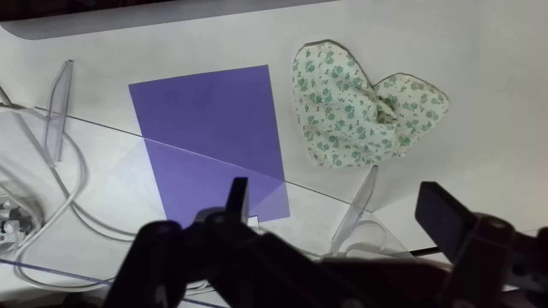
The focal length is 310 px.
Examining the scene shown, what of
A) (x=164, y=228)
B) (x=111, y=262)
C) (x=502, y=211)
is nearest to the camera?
(x=164, y=228)

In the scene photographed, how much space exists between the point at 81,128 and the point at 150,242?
23.22 inches

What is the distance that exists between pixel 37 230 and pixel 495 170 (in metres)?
0.987

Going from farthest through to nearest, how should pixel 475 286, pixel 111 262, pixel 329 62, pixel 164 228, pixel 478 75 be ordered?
1. pixel 111 262
2. pixel 478 75
3. pixel 329 62
4. pixel 164 228
5. pixel 475 286

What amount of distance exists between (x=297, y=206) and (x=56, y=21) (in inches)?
21.91

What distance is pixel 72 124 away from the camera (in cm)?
58.4

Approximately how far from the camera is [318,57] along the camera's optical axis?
1.884ft

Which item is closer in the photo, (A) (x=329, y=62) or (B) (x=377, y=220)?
(A) (x=329, y=62)

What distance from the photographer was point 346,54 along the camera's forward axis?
57.9 centimetres

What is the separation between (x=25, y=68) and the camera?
54.5cm

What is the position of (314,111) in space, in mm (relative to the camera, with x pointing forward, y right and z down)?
(606, 76, -84)

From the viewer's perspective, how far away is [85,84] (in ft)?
1.851

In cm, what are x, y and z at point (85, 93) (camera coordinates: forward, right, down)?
(56.9, -34.3, -11.2)

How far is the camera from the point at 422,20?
58.6 centimetres

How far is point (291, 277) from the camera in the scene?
81 mm

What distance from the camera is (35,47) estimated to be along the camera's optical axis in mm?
536

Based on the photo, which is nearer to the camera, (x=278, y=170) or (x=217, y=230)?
(x=217, y=230)

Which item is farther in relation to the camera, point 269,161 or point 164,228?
point 269,161

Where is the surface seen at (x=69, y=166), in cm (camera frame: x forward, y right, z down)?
(60.8, -39.9, 2.1)

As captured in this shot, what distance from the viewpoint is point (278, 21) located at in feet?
1.844

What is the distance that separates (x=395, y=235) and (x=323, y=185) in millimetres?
225

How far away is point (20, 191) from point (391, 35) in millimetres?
775

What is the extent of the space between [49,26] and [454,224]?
0.652 m
